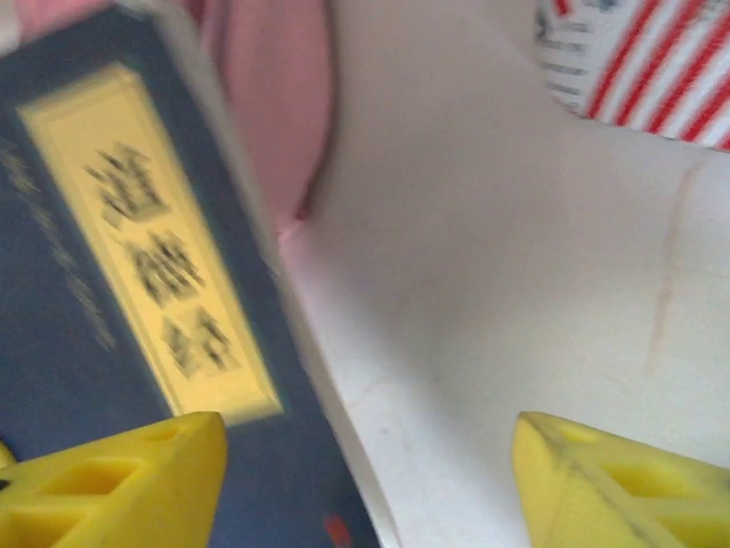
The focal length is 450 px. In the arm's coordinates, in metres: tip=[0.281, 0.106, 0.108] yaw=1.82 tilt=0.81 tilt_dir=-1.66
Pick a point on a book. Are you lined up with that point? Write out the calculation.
Book: pixel (148, 305)
Going straight down, the gripper lands at: (554, 328)
Error right in the image ≈ -0.065 m
Error up in the image ≈ 0.019 m
Image right, in the arm's axes = (cos(yaw), sin(yaw)) = (cos(1.82), sin(1.82)) = (-0.247, 0.969)
Image up, in the arm's axes = (-sin(yaw), cos(yaw)) = (-0.969, -0.247)
Move = error right × image right + error up × image up = -0.065 × (-0.247, 0.969) + 0.019 × (-0.969, -0.247) = (-0.002, -0.068) m
Goal = tip + move = (0.281, 0.106) + (-0.002, -0.068) = (0.279, 0.038) m
Length of the move = √((-0.002)² + (-0.068)²) = 0.068 m
Lined up (within 0.02 m)? 0.068 ≥ 0.02, so no
